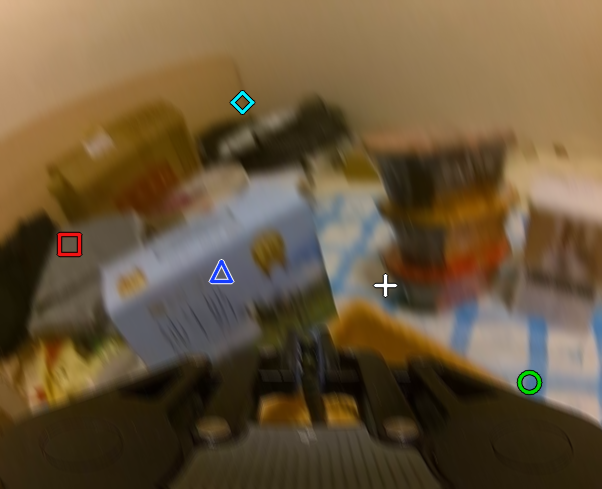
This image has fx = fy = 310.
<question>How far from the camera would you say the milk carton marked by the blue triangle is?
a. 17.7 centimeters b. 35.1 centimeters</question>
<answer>b. 35.1 centimeters</answer>
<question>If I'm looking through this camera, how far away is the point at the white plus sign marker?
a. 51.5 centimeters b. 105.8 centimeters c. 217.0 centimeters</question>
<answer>a. 51.5 centimeters</answer>
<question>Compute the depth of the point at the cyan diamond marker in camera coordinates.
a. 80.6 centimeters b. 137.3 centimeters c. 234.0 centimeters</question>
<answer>b. 137.3 centimeters</answer>
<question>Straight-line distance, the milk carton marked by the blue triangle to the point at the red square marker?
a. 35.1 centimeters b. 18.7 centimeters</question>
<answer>a. 35.1 centimeters</answer>
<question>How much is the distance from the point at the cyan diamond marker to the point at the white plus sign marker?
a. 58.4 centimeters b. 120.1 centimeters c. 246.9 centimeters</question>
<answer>b. 120.1 centimeters</answer>
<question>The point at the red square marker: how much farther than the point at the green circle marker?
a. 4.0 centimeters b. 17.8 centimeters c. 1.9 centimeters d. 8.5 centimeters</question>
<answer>b. 17.8 centimeters</answer>
